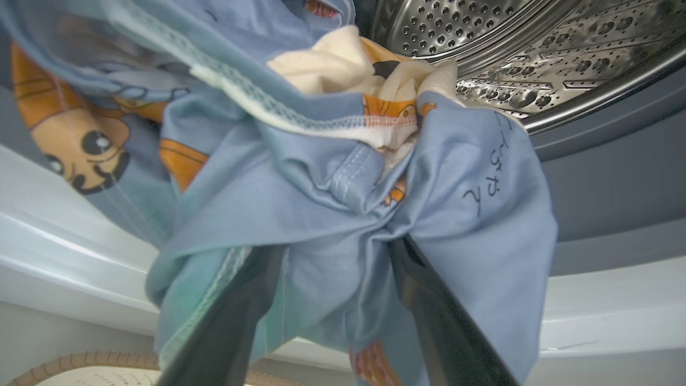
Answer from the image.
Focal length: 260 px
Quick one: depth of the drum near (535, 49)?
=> 311 mm
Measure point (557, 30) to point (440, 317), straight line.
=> 391 mm
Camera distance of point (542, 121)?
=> 150 mm
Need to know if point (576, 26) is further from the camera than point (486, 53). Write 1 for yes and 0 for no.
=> 0
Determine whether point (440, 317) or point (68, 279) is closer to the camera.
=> point (440, 317)
